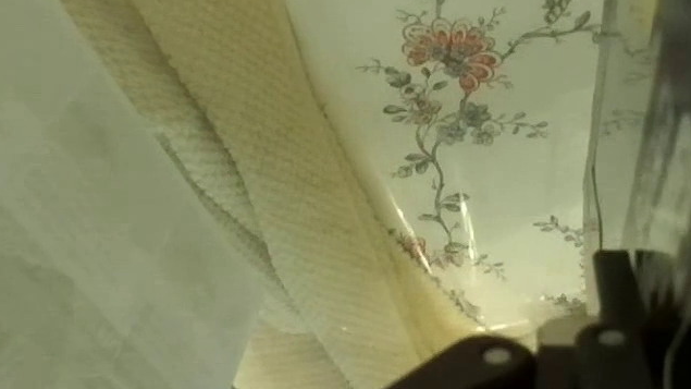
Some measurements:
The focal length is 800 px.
The spot at pixel (151,281) has a depth from the camera of 9.8 in.
The range from the camera to the spot at pixel (519,267) is 16.6 in.
The photo places the spot at pixel (96,337) at a depth of 8.8 in.
Seen from the camera, the spot at pixel (83,219) lies at a depth of 9.0 in.
Between the spot at pixel (17,251) and the spot at pixel (99,100), the greater distance from the camera belongs to the spot at pixel (99,100).
The direct distance between the spot at pixel (83,219) and the spot at pixel (244,383) works out to 8.4 in.
Seen from the camera, the spot at pixel (244,383) lies at a depth of 16.6 in.
Taking depth into account, the spot at pixel (519,267) and the spot at pixel (99,100) are 9.9 in apart.
